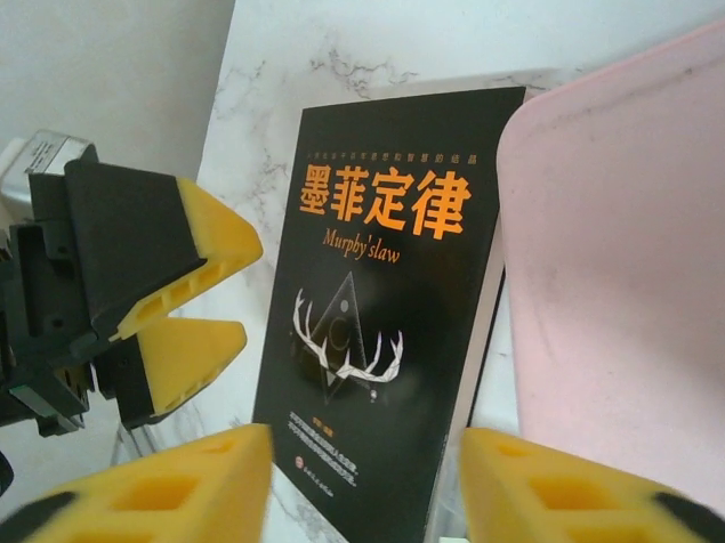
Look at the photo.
I'm trying to figure out if the spot at pixel <483, 86> or the spot at pixel <72, 293> is closer to the camera. Which? Return JSON.
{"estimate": "spot at pixel <72, 293>"}
What's the as-the-crow-flies distance from the spot at pixel <706, 265> to the flat pink pouch at <626, 283> in inches? Return JSON.
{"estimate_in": 0.8}
What's the distance from my viewpoint to the flat pink pouch at <626, 283> in inches? Return JSON.
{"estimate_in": 5.2}
From the viewpoint of this shot, is the spot at pixel <399, 172> under 15 inches away? Return JSON.
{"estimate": true}
Okay, how far behind the spot at pixel <533, 392> does the spot at pixel <264, 160> sit in inches? Return JSON.
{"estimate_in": 6.6}
